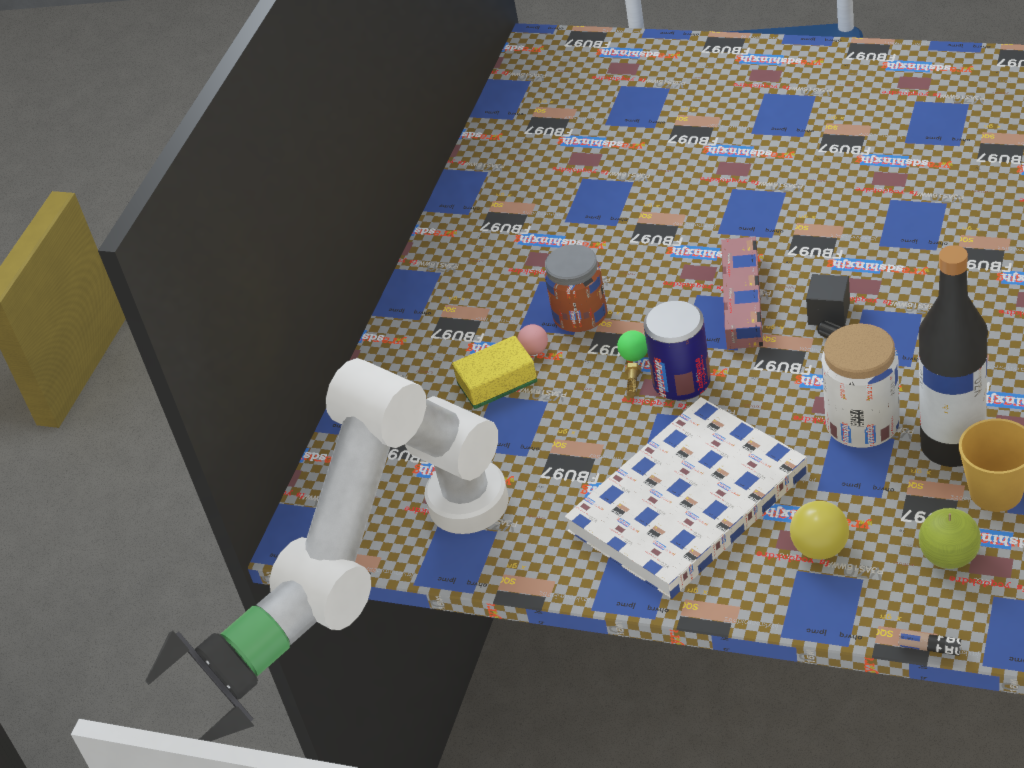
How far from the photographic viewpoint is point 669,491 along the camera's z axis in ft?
7.480

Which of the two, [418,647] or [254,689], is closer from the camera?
[418,647]

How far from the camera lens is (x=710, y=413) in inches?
92.87

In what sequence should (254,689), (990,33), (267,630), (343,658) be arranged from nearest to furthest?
(267,630)
(343,658)
(254,689)
(990,33)

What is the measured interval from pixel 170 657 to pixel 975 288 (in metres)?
1.133

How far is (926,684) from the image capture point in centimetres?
303.1

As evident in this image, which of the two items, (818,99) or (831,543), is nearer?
(831,543)

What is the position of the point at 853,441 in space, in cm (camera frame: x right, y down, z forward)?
(40.8, 6.9, 230.5)

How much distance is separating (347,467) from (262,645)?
0.691 feet

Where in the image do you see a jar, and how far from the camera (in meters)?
(575, 288), 2.479 meters

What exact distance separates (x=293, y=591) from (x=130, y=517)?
1574 millimetres

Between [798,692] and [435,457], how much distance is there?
105.9 cm

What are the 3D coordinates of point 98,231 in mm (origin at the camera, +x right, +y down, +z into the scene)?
(-900, -332, 4196)

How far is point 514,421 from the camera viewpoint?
244.1cm

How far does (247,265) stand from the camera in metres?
2.257

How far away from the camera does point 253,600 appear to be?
2.367 meters

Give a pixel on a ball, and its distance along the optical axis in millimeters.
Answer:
(632,346), 2455 millimeters

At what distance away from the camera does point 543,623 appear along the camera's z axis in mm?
2237

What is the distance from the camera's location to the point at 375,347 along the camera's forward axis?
101.59 inches
